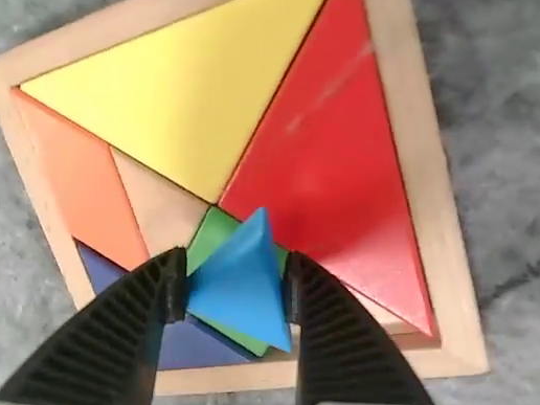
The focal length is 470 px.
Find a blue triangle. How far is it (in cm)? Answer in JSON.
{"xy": [235, 285], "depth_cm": 11.4}
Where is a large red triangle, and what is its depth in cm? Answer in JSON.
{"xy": [319, 164], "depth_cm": 12.4}
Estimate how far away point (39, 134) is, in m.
0.150
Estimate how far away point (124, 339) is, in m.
0.094
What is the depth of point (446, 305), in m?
0.123
